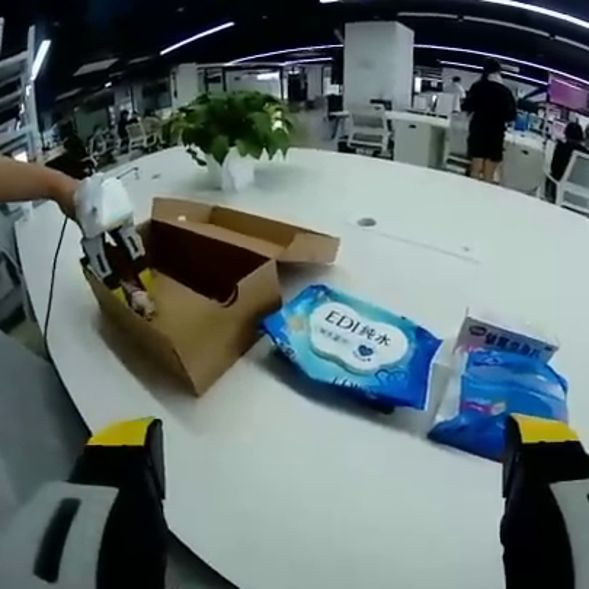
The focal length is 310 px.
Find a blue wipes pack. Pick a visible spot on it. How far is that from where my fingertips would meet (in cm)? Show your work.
Where the fingertips would meet: at (357, 413), depth: about 12.8 cm
Blue wipes pack: at (342, 341), depth: about 31.1 cm
Forward = object depth - fingertip depth = 31.1 - 12.8 = 18.3 cm
Right of the fingertips: about -0.1 cm
Down from the fingertips: about -0.2 cm
Straight-line distance = sqrt(forward^2 + right^2 + down^2) = sqrt(18.3^2 + (-0.1)^2 + (-0.2)^2) = 18.3 cm
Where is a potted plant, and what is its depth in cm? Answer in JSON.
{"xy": [226, 130], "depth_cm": 68.2}
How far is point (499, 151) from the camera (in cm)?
225.8
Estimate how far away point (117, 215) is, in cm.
30.2
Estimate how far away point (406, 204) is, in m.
0.720
